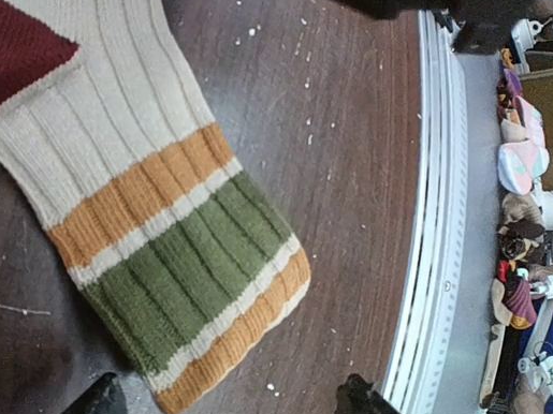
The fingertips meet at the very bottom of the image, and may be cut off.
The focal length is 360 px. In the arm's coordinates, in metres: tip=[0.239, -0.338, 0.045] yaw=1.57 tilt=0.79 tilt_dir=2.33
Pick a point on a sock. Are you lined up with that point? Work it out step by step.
Sock: pixel (60, 63)
Spot straight below the gripper: (204, 379)
Gap right in the image ≈ -0.045 m
Gap up in the image ≈ 0.100 m
Image right, in the arm's axes = (cos(yaw), sin(yaw)) = (cos(1.57), sin(1.57)) = (0.001, 1.000)
Image up, in the arm's axes = (-sin(yaw), cos(yaw)) = (-1.000, 0.001)
Move = gap right × image right + gap up × image up = -0.045 × (0.001, 1.000) + 0.100 × (-1.000, 0.001) = (-0.100, -0.045) m
Target = tip + move = (0.239, -0.338) + (-0.100, -0.045) = (0.139, -0.383) m
Distance to move = √((-0.100)² + (-0.045)²) = 0.110 m
Lined up (within 0.02 m)? 0.110 ≥ 0.02, so no
